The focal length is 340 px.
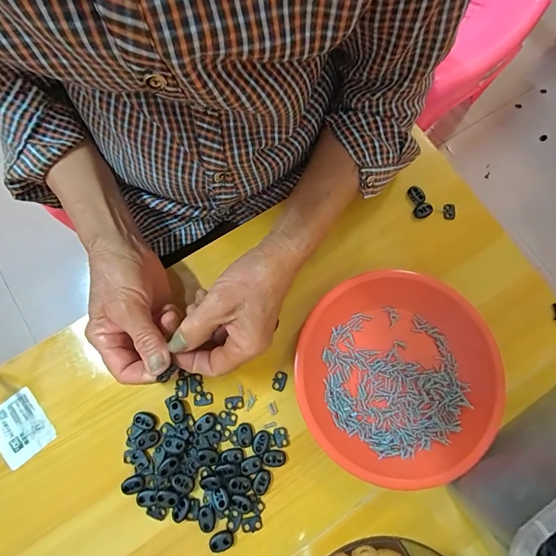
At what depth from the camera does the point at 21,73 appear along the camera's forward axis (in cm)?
29.6

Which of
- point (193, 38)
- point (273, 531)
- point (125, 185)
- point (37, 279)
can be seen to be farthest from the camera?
point (37, 279)

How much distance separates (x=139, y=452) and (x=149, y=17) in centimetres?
33.8

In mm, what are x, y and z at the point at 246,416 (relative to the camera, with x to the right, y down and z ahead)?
(-31, 136, 334)

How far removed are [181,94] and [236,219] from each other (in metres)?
0.186

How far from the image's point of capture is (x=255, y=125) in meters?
0.303

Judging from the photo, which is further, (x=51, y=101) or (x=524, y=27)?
(x=524, y=27)

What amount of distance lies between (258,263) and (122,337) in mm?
132

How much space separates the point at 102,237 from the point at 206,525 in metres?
0.274

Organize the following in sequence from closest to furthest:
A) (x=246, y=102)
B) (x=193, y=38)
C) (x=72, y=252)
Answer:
1. (x=193, y=38)
2. (x=246, y=102)
3. (x=72, y=252)

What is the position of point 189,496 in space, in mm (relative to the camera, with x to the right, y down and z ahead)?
(-81, 201, 314)

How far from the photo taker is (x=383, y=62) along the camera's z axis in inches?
10.09

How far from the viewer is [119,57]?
185 millimetres

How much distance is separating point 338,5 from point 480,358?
0.314 metres

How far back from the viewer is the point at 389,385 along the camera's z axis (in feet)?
1.114

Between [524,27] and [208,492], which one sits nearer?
[208,492]

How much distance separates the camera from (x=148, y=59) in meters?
0.180

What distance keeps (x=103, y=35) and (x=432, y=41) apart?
21.8cm

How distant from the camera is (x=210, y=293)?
263 mm

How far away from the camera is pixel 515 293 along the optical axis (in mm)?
383

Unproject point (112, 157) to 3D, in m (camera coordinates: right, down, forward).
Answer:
(-0.169, -0.123, 0.348)

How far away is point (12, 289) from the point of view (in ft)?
2.840

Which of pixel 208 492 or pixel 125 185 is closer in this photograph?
pixel 208 492
